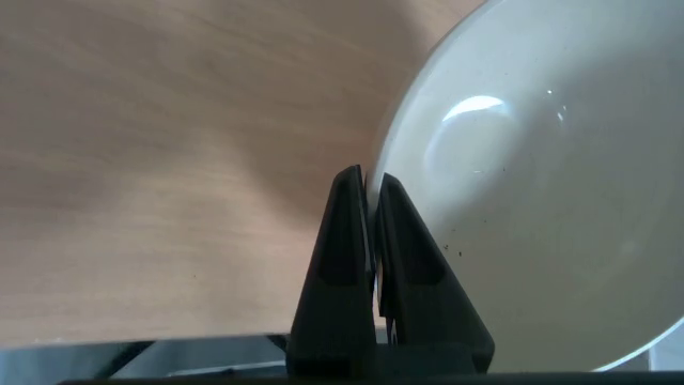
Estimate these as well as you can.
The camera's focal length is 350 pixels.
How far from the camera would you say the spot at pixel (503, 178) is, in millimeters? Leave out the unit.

157

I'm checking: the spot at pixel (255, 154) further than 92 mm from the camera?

yes

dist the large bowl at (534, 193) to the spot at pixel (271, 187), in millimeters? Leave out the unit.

122

